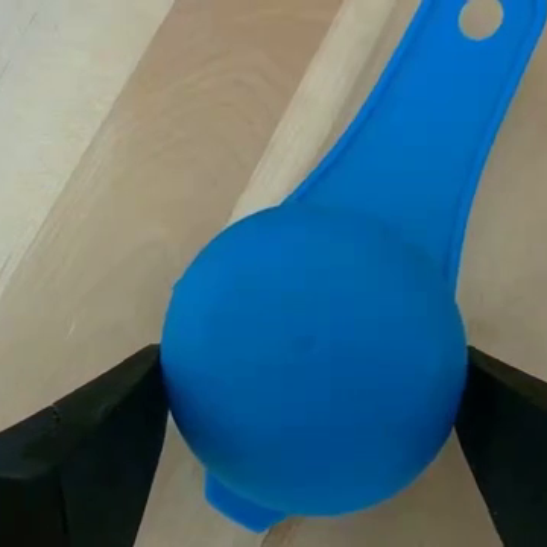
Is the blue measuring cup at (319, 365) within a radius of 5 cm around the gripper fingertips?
Yep.
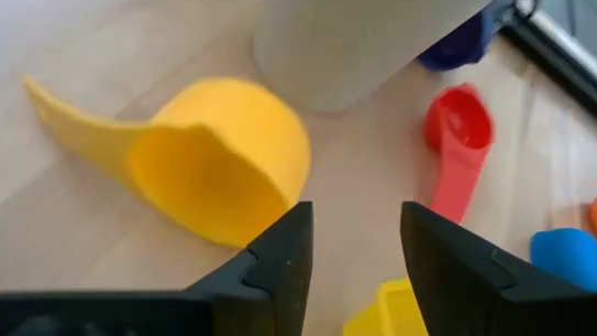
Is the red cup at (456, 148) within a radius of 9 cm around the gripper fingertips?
Nope.
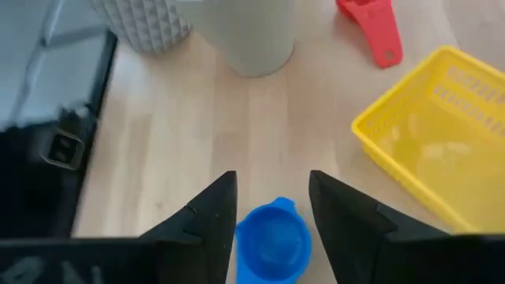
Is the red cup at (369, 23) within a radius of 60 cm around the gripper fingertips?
Yep.
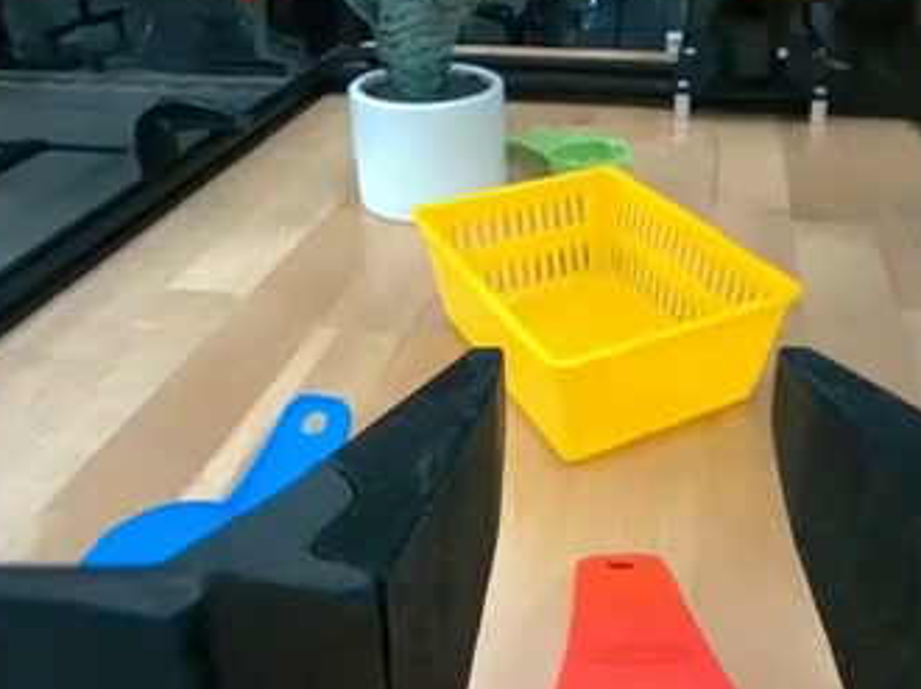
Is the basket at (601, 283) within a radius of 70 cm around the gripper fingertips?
Yep.
